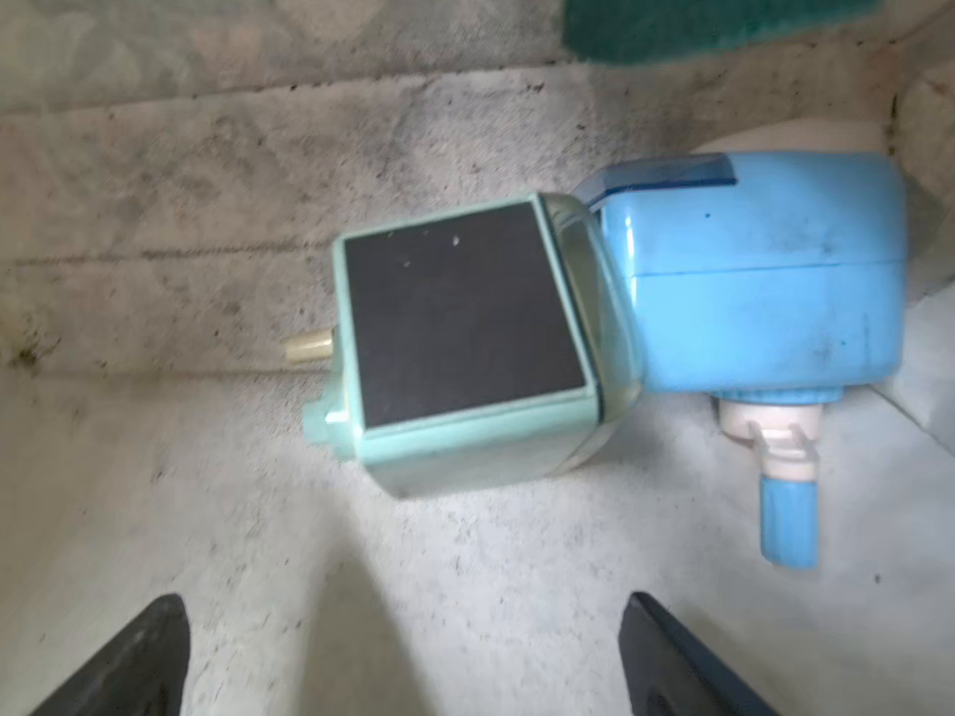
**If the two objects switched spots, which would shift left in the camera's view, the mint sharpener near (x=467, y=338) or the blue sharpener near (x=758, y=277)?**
the blue sharpener

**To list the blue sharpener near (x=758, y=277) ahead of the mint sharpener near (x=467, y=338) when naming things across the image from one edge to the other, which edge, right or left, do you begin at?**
right

